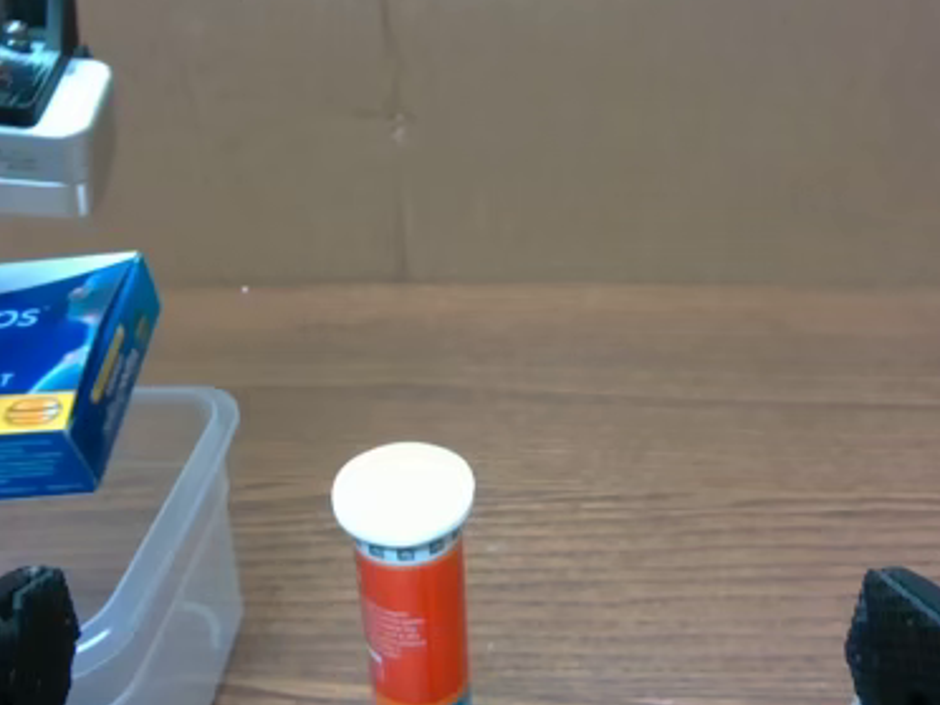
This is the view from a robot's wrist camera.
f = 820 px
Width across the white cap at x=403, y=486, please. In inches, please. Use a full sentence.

The width across the white cap at x=403, y=486 works out to 1.3 in.

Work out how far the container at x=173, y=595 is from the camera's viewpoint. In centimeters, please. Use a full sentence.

Seen from the camera, the container at x=173, y=595 lies at a depth of 24.7 cm.

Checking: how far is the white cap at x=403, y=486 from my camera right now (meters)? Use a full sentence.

Relative to the camera, the white cap at x=403, y=486 sits at a depth of 0.199 m.

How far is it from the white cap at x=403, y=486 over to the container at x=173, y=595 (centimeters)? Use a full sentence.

The 3D distance between the white cap at x=403, y=486 and the container at x=173, y=595 comes to 9.7 cm.

